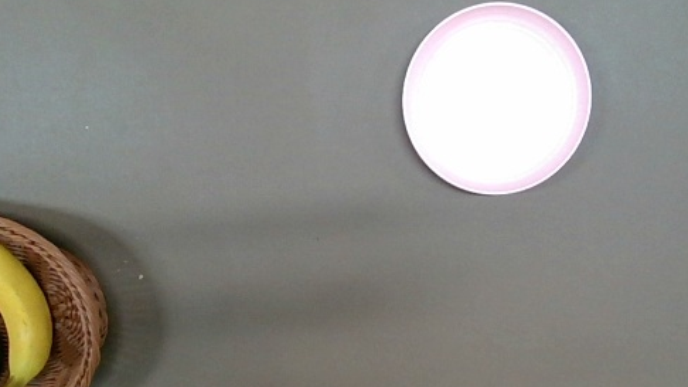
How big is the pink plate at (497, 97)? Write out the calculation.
Real size ≈ 19.9 cm
Edge pixels: (496, 2), (496, 194)
Apparent size = 194 - 2 = 192 px
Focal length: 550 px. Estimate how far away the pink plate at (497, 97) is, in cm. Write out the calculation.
Depth = focal length * real size / apparent size = 550 * 19.9 / 192 = 57.0 cm
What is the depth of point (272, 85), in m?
0.598
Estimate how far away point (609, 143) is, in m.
0.599
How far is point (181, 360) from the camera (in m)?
0.659
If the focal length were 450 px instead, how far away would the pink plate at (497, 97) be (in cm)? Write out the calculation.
Depth = focal length * real size / apparent size = 450 * 19.9 / 192 = 46.6 cm
